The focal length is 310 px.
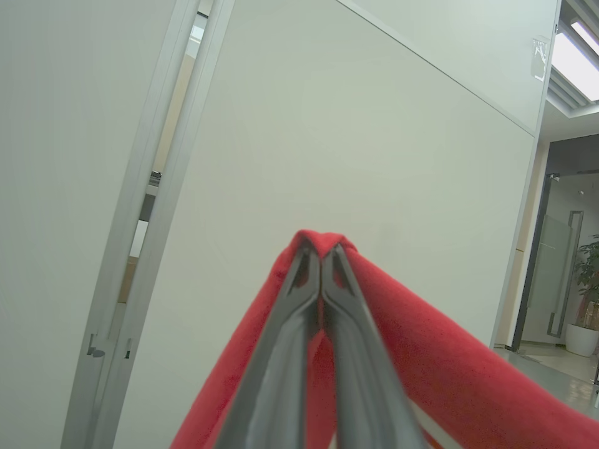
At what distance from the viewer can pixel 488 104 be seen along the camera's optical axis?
33.90 inches

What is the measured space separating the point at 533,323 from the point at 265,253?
14.615 feet

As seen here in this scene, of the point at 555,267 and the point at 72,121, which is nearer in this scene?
the point at 72,121

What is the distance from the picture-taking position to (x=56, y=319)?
48.0cm

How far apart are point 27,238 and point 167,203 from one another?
0.204m

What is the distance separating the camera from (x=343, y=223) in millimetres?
679

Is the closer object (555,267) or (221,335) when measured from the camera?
(221,335)

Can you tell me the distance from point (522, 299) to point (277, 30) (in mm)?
4266

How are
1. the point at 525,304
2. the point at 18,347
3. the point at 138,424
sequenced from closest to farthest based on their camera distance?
the point at 18,347, the point at 138,424, the point at 525,304

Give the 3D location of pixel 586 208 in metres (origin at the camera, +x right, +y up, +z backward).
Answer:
(3.815, 0.211, -3.836)

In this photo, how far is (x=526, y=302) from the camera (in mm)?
3596

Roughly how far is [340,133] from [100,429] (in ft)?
2.322

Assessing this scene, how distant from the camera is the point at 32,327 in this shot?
467 mm

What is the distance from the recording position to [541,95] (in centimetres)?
95.3

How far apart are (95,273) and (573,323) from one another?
532.9 cm

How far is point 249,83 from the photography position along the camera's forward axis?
22.93 inches

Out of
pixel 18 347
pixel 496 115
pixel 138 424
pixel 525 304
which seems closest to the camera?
pixel 18 347

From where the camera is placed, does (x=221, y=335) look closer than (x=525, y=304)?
Yes

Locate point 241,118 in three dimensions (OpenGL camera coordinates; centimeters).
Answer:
(-10.9, 20.1, -58.0)

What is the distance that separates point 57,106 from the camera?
1.527 feet

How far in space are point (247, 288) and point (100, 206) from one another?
28.6cm

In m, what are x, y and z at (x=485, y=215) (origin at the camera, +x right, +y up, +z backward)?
(0.544, 0.026, -0.875)

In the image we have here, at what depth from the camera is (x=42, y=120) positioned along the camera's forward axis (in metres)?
0.459
